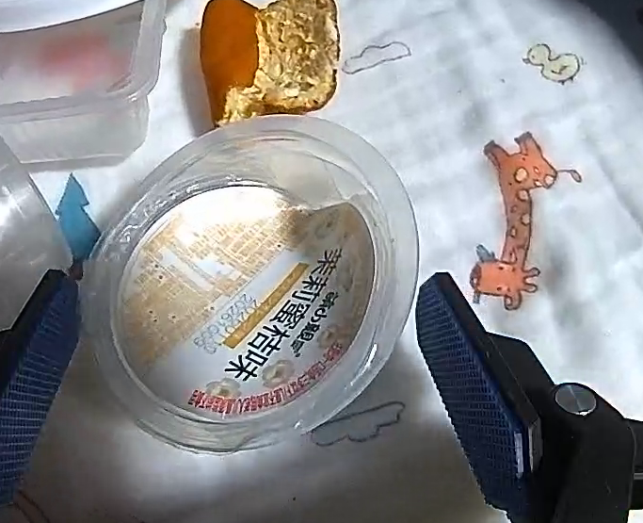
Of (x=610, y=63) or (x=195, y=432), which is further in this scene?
(x=610, y=63)

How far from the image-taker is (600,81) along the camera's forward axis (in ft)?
0.520

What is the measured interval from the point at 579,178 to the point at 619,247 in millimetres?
23

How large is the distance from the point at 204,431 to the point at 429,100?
0.108 meters

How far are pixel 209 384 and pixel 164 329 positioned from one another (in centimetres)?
1.4

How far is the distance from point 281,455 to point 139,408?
0.116ft

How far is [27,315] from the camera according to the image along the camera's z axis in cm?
9.4

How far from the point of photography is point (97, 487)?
12.7 cm

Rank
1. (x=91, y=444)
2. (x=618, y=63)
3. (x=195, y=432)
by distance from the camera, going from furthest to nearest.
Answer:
(x=618, y=63) → (x=91, y=444) → (x=195, y=432)

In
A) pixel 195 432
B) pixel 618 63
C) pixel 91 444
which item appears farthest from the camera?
pixel 618 63

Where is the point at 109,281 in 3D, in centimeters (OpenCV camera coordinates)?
(-4.4, 0.5, 11.6)

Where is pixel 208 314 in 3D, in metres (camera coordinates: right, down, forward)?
(-0.022, 0.011, 0.114)

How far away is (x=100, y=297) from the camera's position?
0.116 m

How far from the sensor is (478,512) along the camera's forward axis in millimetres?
119

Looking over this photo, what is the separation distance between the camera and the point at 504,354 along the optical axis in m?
0.095

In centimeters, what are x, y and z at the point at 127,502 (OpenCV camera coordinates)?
(-4.3, 6.0, 12.5)

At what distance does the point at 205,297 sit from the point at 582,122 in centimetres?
11.6

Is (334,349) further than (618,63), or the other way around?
(618,63)

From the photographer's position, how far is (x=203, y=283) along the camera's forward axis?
0.116 m

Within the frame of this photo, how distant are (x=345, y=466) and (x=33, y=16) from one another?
13.7 cm

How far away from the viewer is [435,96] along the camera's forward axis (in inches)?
6.31

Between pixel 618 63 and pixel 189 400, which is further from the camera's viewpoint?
pixel 618 63

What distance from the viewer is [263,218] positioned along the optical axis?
119 mm
